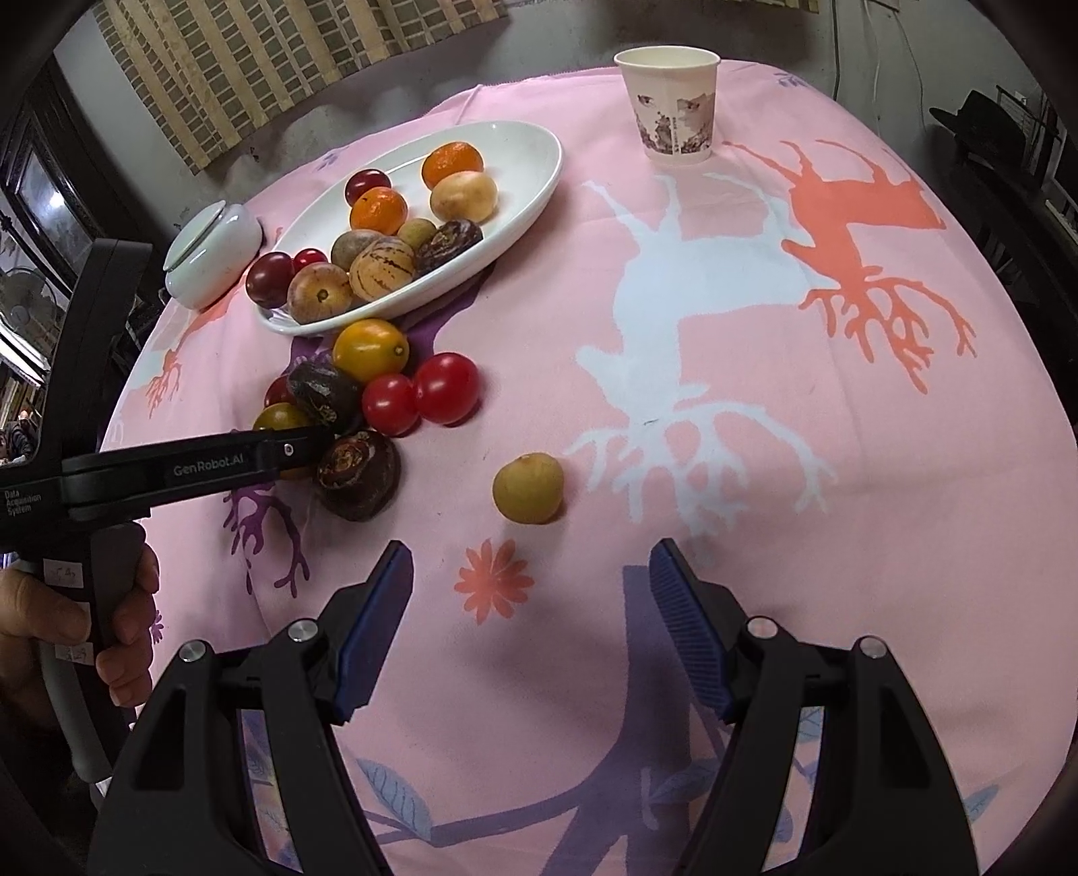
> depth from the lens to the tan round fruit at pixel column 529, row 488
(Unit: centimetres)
Approximately 14.7 centimetres.
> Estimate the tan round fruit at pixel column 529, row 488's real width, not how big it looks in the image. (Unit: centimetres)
Best guess: 2.6 centimetres.
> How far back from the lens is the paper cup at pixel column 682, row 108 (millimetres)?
Roughly 191 millimetres.
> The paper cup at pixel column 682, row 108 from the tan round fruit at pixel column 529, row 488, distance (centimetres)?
Best guess: 25.6 centimetres.
